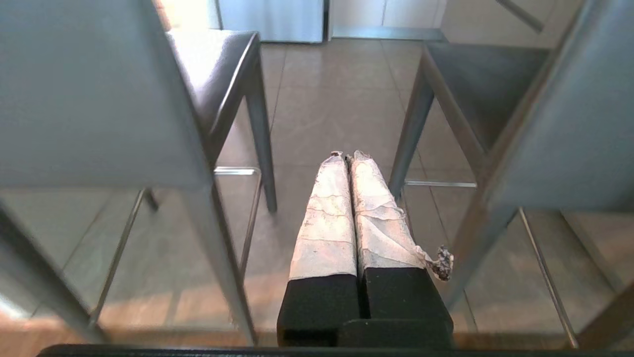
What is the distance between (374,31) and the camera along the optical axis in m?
2.043

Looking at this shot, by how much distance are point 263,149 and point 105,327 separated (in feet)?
1.925

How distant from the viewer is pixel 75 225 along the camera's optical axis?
0.927 metres

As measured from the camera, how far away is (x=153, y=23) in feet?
0.841

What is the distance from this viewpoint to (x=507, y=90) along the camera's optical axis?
515 millimetres

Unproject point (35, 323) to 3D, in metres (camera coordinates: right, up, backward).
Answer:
(-0.694, -0.345, -0.779)

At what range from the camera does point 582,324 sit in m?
0.819

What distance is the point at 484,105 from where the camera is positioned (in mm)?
485

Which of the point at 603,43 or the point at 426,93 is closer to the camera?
the point at 603,43

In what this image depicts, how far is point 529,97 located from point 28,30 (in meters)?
0.441

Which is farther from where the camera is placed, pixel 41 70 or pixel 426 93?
pixel 426 93

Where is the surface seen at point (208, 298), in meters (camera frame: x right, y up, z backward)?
(-0.288, -0.303, -0.841)

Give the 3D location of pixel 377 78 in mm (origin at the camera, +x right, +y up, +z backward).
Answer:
(315, 559, -1713)

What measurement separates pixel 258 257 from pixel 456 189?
728 millimetres

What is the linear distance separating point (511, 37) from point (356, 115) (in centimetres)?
68.5

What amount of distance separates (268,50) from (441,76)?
62.27 inches

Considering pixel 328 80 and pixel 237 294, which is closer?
pixel 237 294

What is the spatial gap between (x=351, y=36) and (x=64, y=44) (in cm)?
204.2

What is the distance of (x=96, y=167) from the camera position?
0.358 meters

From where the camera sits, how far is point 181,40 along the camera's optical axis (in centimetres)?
60.3

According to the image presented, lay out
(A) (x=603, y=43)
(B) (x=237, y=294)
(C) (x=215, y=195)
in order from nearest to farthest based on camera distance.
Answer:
(A) (x=603, y=43)
(C) (x=215, y=195)
(B) (x=237, y=294)

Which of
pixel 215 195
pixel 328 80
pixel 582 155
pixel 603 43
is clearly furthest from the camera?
pixel 328 80

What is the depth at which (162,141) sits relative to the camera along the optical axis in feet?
1.088
